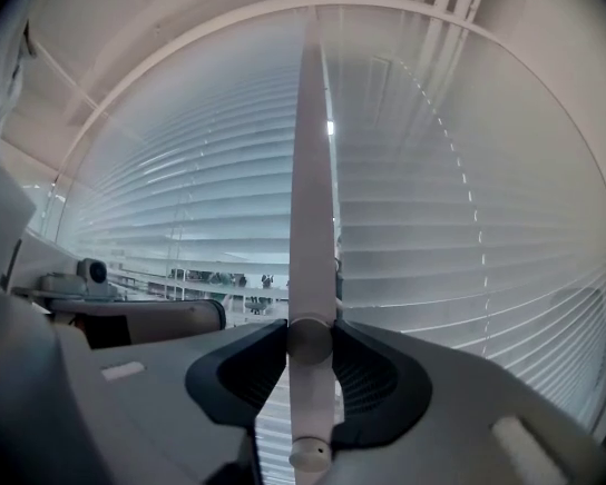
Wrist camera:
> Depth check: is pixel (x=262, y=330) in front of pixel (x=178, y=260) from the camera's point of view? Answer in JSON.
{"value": true}
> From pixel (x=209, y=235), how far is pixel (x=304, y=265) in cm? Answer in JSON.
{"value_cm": 13.3}
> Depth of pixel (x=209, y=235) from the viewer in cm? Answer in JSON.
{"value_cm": 18.3}
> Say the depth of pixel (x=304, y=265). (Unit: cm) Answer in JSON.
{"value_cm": 11.1}
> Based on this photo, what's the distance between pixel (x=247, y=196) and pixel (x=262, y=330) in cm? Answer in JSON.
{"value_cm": 14.7}
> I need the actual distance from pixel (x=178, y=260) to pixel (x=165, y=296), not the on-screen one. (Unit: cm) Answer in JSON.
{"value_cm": 5.2}
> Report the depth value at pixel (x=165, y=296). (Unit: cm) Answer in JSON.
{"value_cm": 18.0}
